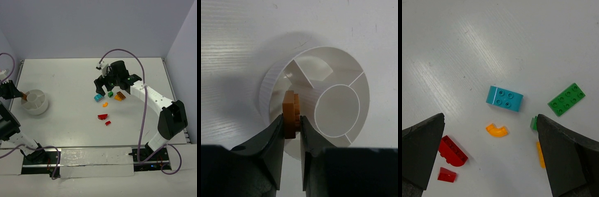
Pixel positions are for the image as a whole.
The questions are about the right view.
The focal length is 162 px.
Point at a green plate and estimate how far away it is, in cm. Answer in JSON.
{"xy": [566, 99], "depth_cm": 30.0}
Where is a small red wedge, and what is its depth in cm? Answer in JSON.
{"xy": [447, 175], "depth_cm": 30.6}
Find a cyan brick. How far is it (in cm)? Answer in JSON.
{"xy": [504, 98], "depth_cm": 27.7}
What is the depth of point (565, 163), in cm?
8.7
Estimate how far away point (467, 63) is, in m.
0.322
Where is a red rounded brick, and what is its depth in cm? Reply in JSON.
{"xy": [453, 151], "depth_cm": 29.5}
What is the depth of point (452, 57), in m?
0.324
